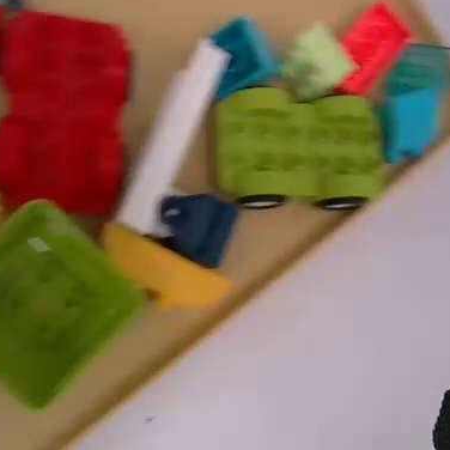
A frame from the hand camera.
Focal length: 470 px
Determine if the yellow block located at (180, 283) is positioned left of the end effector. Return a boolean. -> true
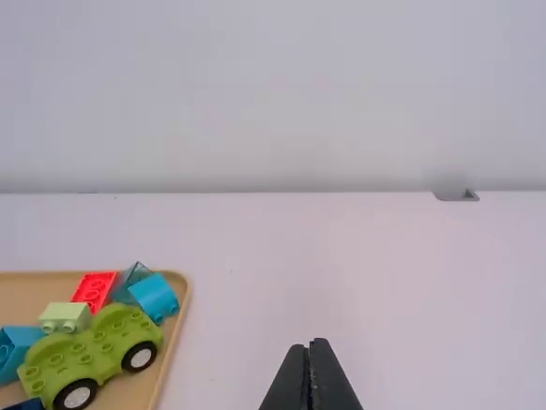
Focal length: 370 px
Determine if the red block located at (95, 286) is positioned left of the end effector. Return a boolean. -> true
